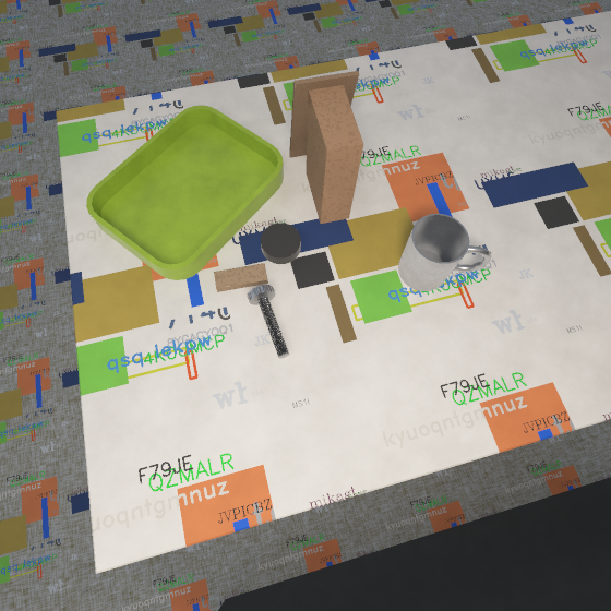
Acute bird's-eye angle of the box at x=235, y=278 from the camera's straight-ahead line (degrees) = 76°
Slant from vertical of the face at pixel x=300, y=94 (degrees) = 12°
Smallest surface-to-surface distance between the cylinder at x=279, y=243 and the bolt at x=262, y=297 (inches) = 2 inches
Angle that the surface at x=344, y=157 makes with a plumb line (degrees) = 0°
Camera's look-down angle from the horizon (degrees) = 68°
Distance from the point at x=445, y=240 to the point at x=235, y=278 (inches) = 12 inches
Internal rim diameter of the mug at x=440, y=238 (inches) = 3 inches
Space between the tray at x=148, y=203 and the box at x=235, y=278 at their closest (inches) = 1 inch
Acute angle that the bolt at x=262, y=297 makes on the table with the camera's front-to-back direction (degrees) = 24°
